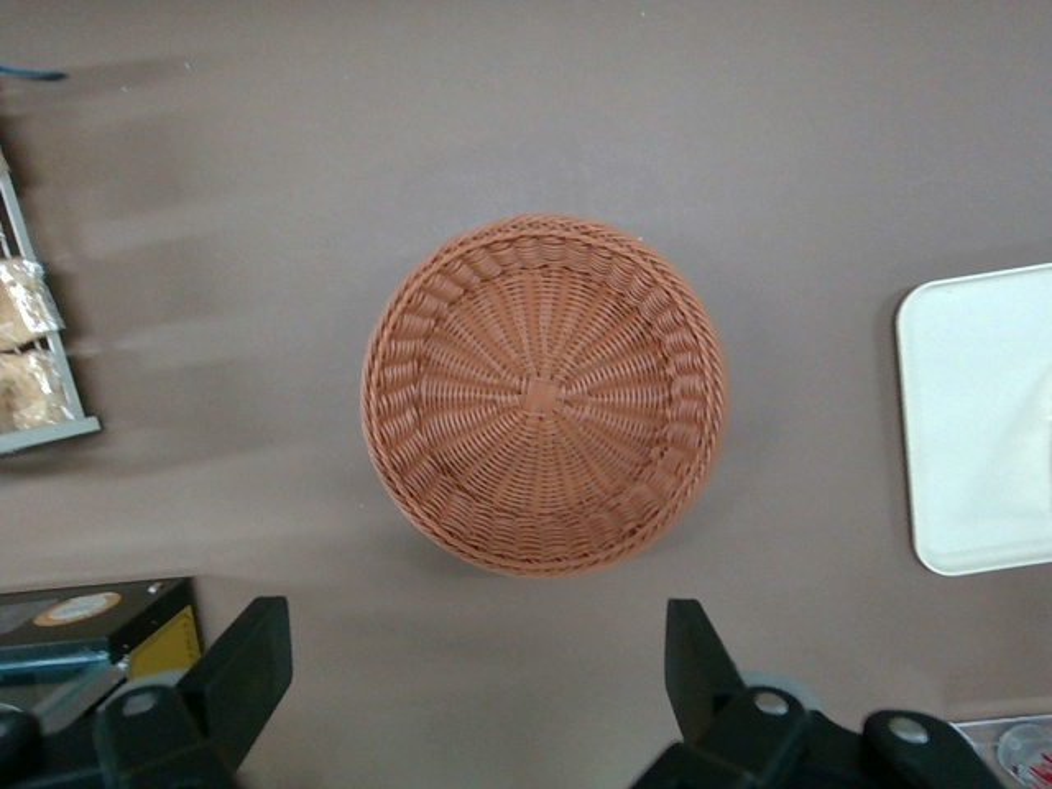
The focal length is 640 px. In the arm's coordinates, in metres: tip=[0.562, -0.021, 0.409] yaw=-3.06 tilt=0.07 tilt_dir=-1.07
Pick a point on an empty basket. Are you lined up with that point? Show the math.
Empty basket: at (543, 396)
Going straight down, the gripper lands at: (527, 417)
Offset right in the image: about 0.014 m
Offset up in the image: about 0.018 m
Image right, in the arm's axes = (cos(yaw), sin(yaw)) = (cos(-3.06), sin(-3.06)) = (-0.997, -0.082)
Image up, in the arm's axes = (-sin(yaw), cos(yaw)) = (0.082, -0.997)
Move = offset right * image right + offset up * image up = 0.014 * (-0.997, -0.082) + 0.018 * (0.082, -0.997) = (-0.012, -0.019) m
New position = tip + move = (0.562, -0.021) + (-0.012, -0.019) = (0.550, -0.040) m
Distance to move = sqrt((-0.012)^2 + (-0.019)^2) = 0.022 m
Lined up (within 0.02 m)? 0.022 >= 0.02, so no
